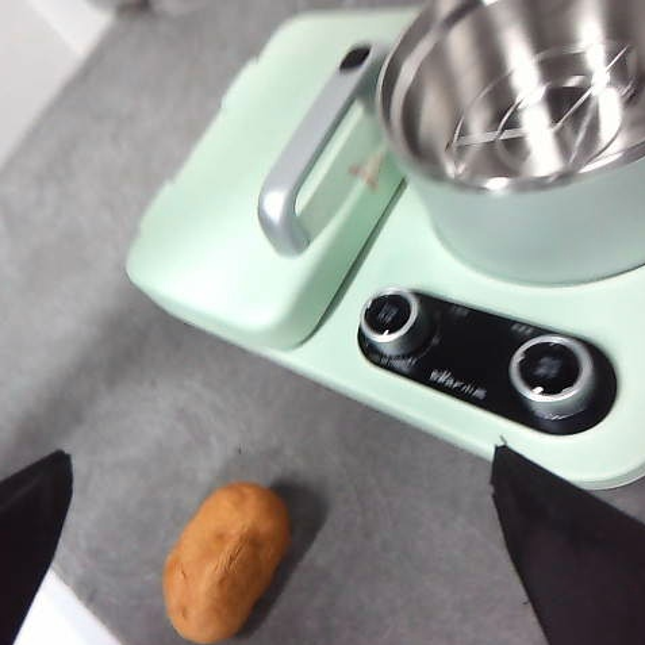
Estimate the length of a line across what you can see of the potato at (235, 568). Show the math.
Actual size ≈ 5.8 cm
Edge pixels: (181, 536), (267, 588)
Apparent size = √((267 − 181)² + (588 − 536)²) = 100 px
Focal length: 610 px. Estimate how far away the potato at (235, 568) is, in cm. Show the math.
Distance = focal length × actual size ÷ apparent size = 610 × 5.8 ÷ 100 = 35.4 cm
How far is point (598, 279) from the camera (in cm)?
29.7
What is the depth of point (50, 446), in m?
0.518
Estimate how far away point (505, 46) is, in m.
0.303
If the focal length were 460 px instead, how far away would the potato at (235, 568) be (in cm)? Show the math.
Distance = focal length × actual size ÷ apparent size = 460 × 5.8 ÷ 100 = 26.7 cm
